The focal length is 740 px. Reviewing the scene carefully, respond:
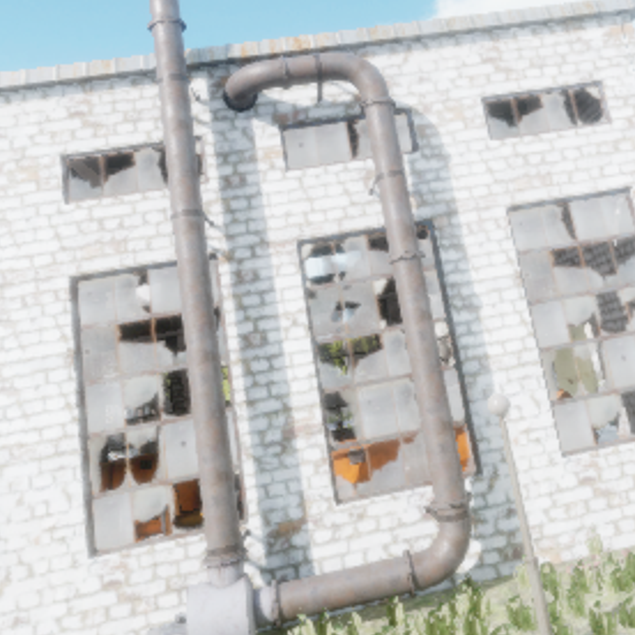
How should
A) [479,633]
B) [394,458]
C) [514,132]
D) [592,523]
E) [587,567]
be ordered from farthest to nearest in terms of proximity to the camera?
1. [514,132]
2. [394,458]
3. [592,523]
4. [587,567]
5. [479,633]

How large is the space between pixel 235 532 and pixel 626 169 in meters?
10.7

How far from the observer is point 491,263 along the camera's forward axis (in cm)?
1524

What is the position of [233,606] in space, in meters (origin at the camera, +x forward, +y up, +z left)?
(13.40, -4.48, 1.26)

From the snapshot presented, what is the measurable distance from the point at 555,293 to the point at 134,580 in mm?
15513

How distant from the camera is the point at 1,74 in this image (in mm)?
15343

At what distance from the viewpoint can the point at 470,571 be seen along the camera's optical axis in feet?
48.7

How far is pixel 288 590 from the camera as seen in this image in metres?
13.7

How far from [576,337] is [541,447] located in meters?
14.7

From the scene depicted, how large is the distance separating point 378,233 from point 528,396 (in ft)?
14.7

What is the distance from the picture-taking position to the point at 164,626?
1384cm

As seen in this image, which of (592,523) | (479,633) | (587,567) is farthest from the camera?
(592,523)

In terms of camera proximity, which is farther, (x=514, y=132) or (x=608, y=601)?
(x=514, y=132)

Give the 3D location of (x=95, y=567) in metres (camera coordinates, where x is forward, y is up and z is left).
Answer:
(14.91, -4.24, 3.86)

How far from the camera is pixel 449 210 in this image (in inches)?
603

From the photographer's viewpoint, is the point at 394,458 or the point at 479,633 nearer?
the point at 479,633

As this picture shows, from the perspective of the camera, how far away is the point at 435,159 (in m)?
15.4

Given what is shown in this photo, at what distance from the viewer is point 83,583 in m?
14.9

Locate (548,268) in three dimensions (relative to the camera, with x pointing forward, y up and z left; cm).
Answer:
(2439, 173, -785)

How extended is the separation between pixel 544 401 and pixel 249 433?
5.83 m

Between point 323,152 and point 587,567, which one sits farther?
point 323,152

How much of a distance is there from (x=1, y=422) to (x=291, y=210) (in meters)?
6.65

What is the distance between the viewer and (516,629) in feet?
35.9
